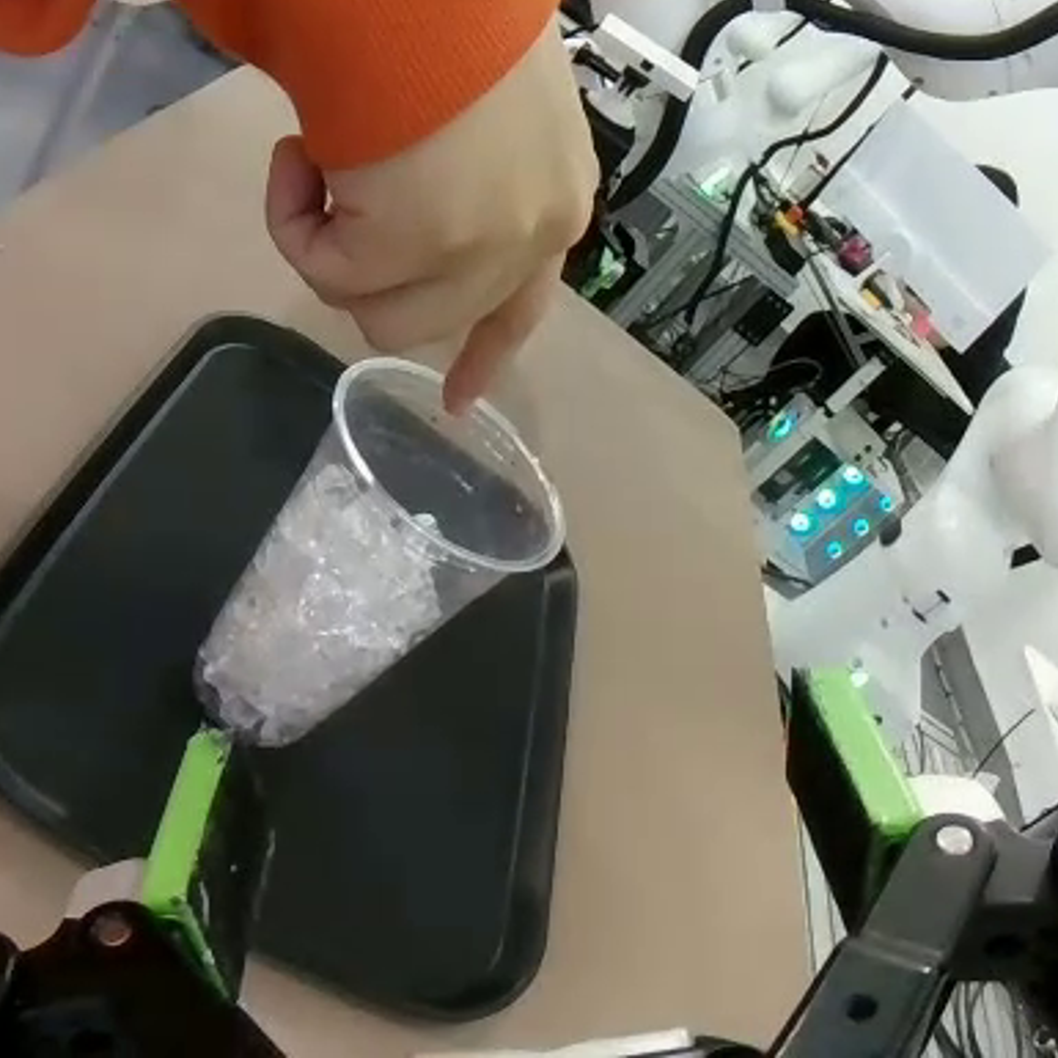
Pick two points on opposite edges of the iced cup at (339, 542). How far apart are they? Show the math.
Real span ~ 14.1 cm
Opposite edges: (210, 633), (509, 423)
Apparent span = sqrt((509 - 210)**2 + (633 - 423)**2) = 365 px
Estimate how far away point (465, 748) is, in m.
0.46
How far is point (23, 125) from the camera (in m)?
2.08
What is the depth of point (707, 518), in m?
0.81
